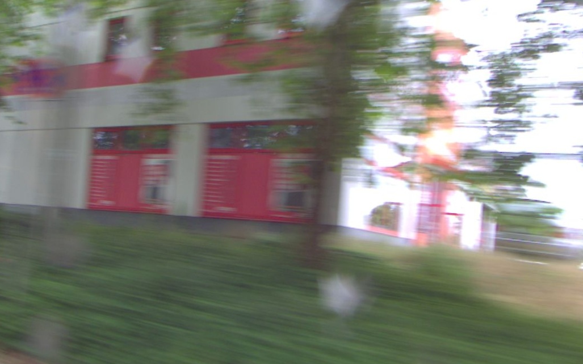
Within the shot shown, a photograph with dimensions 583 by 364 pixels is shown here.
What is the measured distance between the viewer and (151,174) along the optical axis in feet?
54.3

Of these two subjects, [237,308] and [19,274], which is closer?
[237,308]

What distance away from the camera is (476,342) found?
505 cm

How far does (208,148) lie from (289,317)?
37.3ft

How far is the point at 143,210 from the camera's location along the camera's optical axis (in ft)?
54.2

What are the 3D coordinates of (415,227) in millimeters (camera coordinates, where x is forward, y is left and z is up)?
(18638, -4006, -1446)

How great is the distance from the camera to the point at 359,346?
14.3 feet

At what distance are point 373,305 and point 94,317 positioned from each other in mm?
2705

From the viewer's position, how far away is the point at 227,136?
16094mm

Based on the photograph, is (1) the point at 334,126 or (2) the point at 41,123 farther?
(2) the point at 41,123

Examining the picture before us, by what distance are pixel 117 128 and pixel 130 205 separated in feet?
7.89

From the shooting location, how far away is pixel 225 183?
15334 millimetres

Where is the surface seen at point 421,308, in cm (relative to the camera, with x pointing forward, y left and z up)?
(580, -133, -126)

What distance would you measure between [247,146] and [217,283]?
407 inches

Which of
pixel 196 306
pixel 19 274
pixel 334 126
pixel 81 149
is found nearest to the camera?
pixel 196 306

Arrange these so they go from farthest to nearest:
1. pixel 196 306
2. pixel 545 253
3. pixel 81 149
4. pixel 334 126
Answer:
1. pixel 81 149
2. pixel 545 253
3. pixel 334 126
4. pixel 196 306

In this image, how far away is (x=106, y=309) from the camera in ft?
16.6

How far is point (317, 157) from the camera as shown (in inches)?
258

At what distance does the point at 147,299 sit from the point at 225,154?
10.4m

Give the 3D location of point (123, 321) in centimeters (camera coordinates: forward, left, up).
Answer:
(490, 153, -122)

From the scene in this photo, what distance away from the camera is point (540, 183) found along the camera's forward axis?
26.8ft

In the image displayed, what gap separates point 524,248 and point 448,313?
6.54m

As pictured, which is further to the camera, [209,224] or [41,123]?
[41,123]
